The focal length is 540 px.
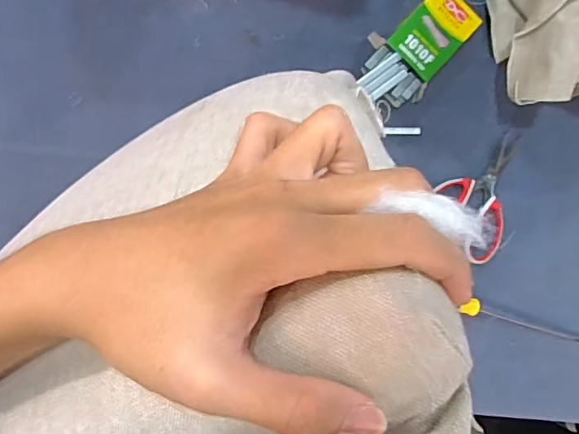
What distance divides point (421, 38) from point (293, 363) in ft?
2.00

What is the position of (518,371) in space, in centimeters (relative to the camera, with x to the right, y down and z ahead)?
(30.9, 21.0, 75.4)

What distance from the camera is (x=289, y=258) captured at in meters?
0.19

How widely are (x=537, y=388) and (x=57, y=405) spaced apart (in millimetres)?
705

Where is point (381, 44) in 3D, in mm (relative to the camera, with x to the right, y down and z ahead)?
(119, -225, 722)

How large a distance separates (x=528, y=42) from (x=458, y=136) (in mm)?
138

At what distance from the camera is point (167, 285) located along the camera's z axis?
0.19 meters

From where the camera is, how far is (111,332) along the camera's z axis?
0.19 metres

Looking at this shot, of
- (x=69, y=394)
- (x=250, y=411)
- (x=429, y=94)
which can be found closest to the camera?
(x=250, y=411)

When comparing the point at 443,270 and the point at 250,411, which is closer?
the point at 250,411

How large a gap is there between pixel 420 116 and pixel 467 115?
0.220 ft

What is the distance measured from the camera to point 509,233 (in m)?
0.76

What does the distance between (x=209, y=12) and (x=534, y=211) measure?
1.695ft

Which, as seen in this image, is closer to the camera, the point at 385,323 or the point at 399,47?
the point at 385,323

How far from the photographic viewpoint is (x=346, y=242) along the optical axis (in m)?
0.19

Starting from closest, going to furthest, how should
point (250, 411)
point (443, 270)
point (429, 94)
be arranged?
point (250, 411) → point (443, 270) → point (429, 94)

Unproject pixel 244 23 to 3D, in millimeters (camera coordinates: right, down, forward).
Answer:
(-59, -244, 688)

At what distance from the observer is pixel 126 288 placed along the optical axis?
190 millimetres

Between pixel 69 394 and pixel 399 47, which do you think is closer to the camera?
pixel 69 394

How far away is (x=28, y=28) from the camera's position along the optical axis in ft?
2.11

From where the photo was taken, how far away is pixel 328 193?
20.6 cm

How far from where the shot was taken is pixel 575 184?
79.8 cm

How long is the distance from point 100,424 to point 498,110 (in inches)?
27.45
